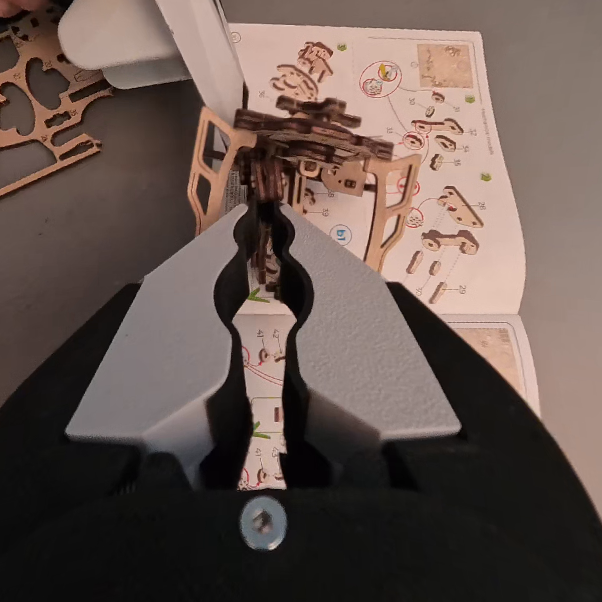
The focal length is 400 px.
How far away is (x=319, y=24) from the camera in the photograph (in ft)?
0.647

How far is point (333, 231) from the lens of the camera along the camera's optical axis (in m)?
0.184

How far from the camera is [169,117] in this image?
18.4cm

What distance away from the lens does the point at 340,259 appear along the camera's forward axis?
0.105 metres

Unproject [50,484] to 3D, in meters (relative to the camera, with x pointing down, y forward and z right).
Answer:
(0.026, 0.060, -0.036)

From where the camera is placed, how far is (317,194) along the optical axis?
18.5cm

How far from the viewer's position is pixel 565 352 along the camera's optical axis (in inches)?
7.69

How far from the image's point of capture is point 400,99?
198 mm

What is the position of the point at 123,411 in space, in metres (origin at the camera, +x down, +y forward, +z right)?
(0.018, 0.069, -0.030)

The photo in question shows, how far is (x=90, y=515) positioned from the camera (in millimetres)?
54

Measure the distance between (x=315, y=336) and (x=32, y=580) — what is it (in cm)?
5.4

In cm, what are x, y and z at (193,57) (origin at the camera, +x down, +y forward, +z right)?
(-8.5, 12.6, -3.7)

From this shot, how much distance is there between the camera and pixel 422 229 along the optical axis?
0.190 meters
